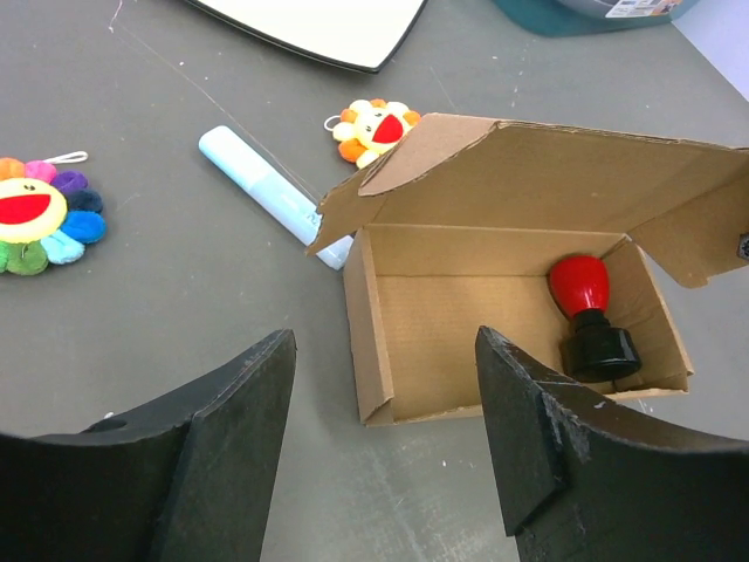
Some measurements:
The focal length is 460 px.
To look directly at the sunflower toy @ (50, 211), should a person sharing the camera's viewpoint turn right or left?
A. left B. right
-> A
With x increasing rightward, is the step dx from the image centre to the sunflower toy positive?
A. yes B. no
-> B
